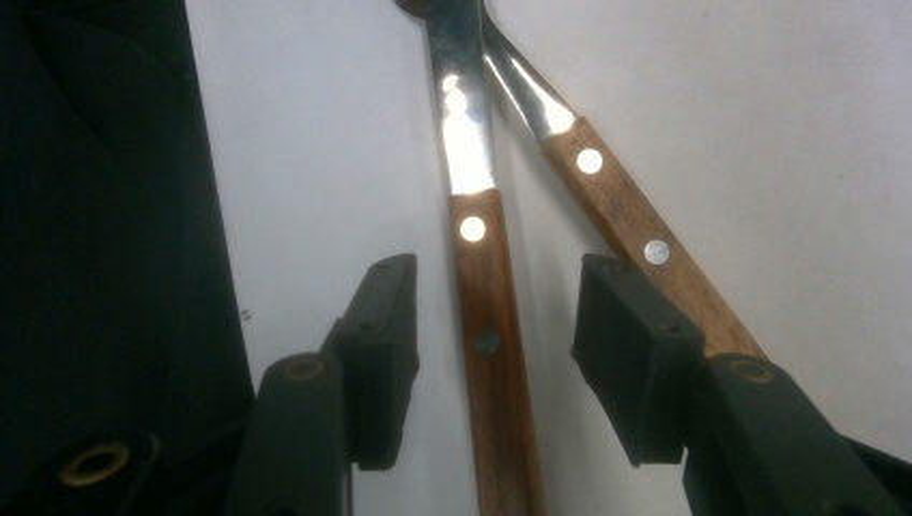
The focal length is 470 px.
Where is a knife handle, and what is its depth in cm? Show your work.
Pixel: (508, 469)
Endpoints: (465, 358), (521, 351)
Span in the image = √((521 - 465)² + (358 - 351)²) = 56 px
Real span ≈ 1.3 cm
Depth = focal length · real span / span in the image = 470 · 1.3 / 56 = 10.9 cm
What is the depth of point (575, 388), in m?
0.119
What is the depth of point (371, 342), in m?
0.070
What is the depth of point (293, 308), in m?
0.126
